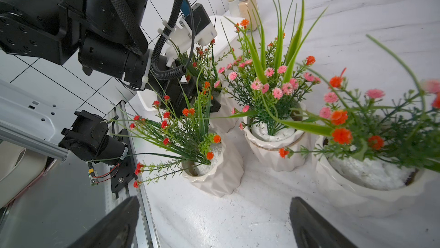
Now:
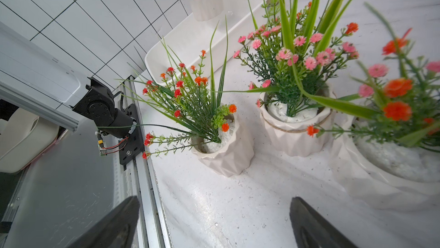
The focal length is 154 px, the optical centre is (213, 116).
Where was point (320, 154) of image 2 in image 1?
[303, 168]
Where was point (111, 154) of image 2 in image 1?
[103, 183]
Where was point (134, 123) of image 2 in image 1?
[126, 149]
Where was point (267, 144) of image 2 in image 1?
[255, 161]
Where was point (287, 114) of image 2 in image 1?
[268, 133]
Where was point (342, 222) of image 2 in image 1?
hidden
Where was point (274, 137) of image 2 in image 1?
[260, 155]
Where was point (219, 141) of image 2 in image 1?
[208, 163]
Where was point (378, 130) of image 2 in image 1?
[338, 149]
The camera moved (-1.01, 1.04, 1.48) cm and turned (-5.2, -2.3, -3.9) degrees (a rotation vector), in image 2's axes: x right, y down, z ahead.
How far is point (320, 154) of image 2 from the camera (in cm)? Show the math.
Match in image 1: (303, 168)
Lens distortion: small
Corrected for the turn = (303, 168) rotated by (5.2, 2.3, 3.9) degrees = (306, 160)
Disparity in x = 306 - 320 = -14 px
Pixels from centre = 306 - 213 = 93 px
Depth = (focal length * move right - pixels from centre * move ahead) / disparity = (154 * (-1.01) - 93 * 1.48) / (-14) = (-155.54 - 137.64) / (-14) = -293.18 / (-14) = 20.9 cm
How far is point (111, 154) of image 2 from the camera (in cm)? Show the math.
Match in image 1: (103, 183)
Lens distortion: small, but non-square pixels can throw off triangulation
Depth ≈ 43.1 cm
